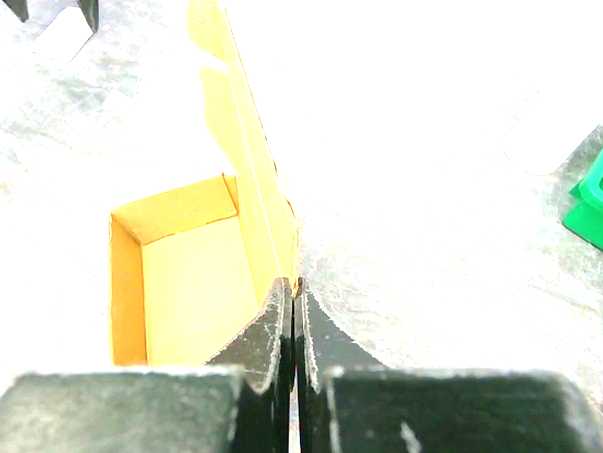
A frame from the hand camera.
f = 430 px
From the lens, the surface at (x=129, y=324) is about 307 mm away.
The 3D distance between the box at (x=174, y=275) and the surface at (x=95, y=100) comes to 240 mm.
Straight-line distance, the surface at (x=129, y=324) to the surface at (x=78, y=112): 261 mm.
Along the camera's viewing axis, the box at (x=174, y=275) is 347 mm out.
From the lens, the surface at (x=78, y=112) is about 449 mm away.
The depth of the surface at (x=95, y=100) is 460 mm.
